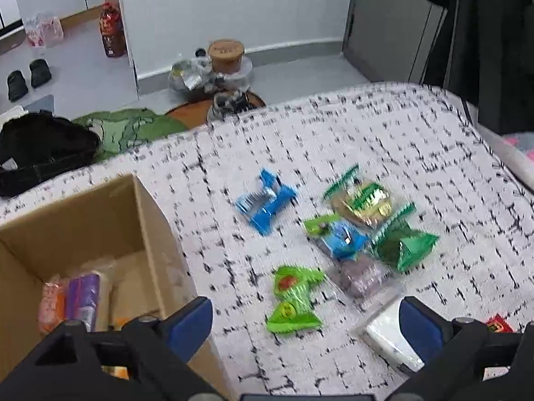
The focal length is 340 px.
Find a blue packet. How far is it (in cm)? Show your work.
Pixel: (259, 206)
Edges: (248, 221), (280, 182)
Span in the image = √((280 − 248)² + (221 − 182)²) = 50 px
Physical span ≈ 5.2 cm
Distance from the camera = focal length × physical span / span in the image = 340 × 5.2 / 50 = 35.4 cm
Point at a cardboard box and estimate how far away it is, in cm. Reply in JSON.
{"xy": [113, 220], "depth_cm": 26.8}
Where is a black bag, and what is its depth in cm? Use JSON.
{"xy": [39, 147], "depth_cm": 76.1}
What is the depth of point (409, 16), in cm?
101.7
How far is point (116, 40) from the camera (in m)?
1.274
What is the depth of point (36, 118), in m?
0.797
